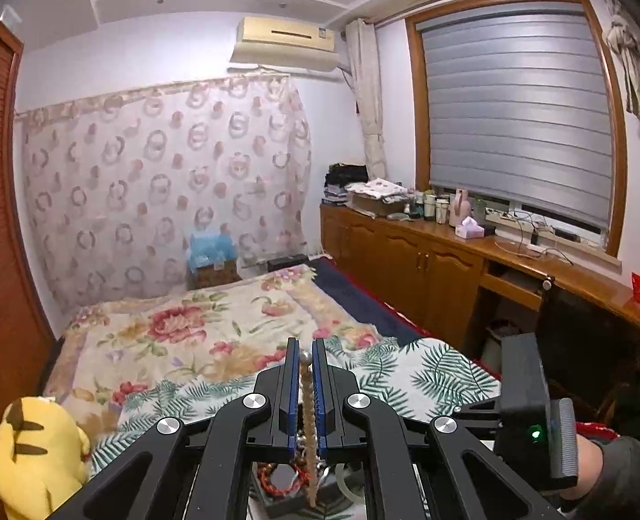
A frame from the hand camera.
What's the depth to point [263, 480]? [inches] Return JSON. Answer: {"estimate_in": 9.8}
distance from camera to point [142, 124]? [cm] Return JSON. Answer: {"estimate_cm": 150.0}
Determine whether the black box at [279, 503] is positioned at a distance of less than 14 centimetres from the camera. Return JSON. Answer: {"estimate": false}
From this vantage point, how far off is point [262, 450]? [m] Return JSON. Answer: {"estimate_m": 0.063}
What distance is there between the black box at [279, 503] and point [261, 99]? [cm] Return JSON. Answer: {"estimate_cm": 231.0}
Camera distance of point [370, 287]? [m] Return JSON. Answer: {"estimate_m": 2.059}
